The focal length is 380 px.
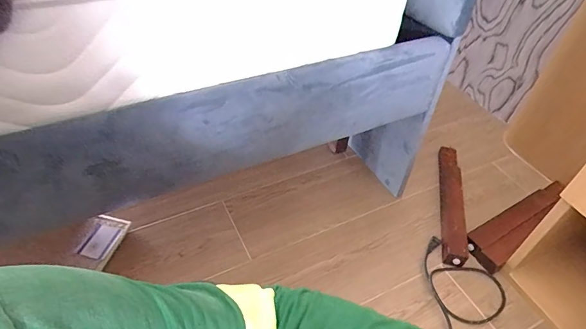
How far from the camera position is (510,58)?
1.280 m

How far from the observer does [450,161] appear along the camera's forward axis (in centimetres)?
112.8

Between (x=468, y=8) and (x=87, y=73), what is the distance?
636mm

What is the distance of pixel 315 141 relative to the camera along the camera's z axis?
70.2 centimetres

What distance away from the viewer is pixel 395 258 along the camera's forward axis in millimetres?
922

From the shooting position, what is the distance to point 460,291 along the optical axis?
2.867ft

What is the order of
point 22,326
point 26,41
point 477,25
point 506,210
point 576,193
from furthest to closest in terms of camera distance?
1. point 477,25
2. point 506,210
3. point 576,193
4. point 26,41
5. point 22,326

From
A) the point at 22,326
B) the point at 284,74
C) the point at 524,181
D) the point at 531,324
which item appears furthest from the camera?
the point at 524,181

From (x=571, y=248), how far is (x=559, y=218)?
0.187m

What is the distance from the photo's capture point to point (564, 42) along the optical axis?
1.032 metres

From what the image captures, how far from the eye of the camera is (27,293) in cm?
19.8

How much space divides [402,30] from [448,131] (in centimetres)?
65.2

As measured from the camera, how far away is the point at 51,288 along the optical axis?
8.26 inches

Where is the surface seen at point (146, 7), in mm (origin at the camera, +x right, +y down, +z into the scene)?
(-184, -197, 479)

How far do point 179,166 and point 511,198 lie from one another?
91.6 cm

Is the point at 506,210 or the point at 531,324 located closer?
the point at 531,324

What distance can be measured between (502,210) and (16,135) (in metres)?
1.067

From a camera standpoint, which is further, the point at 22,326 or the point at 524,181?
the point at 524,181

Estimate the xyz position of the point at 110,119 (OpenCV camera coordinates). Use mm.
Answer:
(-243, -60, 511)

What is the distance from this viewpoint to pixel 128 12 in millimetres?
486

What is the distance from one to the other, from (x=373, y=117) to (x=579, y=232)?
0.560m

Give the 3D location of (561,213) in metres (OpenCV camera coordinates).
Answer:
(0.513, 0.094, 0.731)

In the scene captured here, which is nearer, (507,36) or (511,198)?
(511,198)
